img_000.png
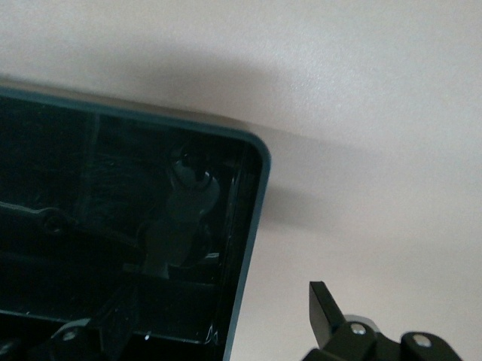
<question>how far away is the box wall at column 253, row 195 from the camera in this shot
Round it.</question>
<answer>17 centimetres</answer>
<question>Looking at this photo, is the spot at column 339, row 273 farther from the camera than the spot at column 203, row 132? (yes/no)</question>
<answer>Yes</answer>
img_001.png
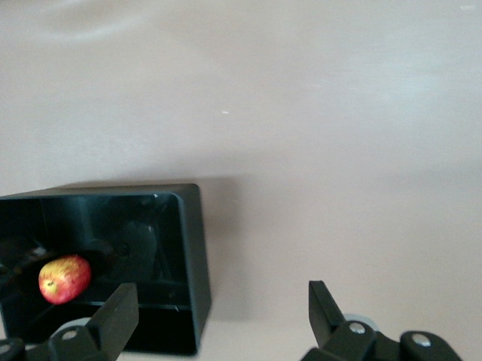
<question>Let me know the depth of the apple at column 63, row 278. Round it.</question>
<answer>46 centimetres</answer>
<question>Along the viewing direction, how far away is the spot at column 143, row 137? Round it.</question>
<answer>46 centimetres</answer>
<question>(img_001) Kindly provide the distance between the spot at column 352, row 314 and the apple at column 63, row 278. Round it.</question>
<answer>46 centimetres</answer>
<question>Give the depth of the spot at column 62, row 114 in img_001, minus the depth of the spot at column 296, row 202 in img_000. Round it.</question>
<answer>24 centimetres</answer>
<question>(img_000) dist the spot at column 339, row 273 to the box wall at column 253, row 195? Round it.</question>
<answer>14 centimetres</answer>
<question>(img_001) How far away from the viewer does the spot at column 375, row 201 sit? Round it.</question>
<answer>42 centimetres</answer>
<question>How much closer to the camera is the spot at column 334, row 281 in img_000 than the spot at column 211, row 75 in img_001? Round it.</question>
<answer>16 centimetres</answer>
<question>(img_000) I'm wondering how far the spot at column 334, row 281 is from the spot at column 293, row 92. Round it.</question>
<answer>17 centimetres</answer>
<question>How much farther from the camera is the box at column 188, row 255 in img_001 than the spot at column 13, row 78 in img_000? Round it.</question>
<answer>14 centimetres</answer>
